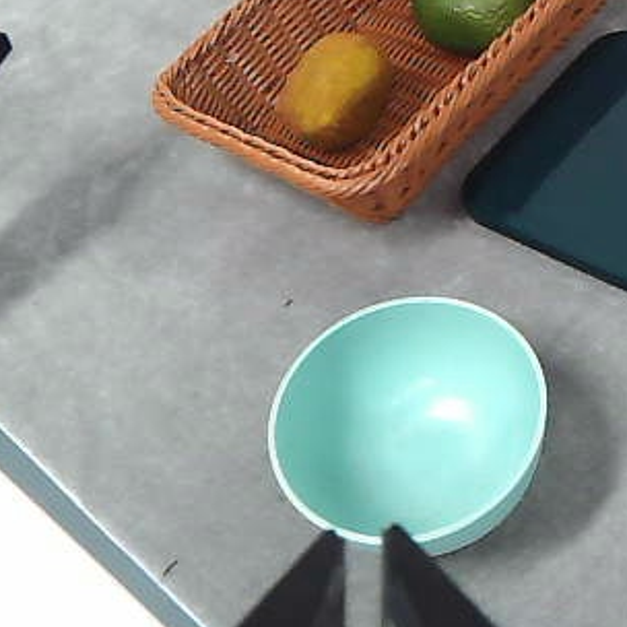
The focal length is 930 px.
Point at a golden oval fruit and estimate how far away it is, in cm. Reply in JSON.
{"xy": [337, 89], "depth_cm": 52.3}
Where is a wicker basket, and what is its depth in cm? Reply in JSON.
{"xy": [269, 31], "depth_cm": 59.5}
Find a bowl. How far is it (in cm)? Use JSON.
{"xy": [407, 421], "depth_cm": 43.1}
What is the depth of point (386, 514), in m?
0.408
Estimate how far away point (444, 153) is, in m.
0.527
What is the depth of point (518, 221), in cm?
49.9
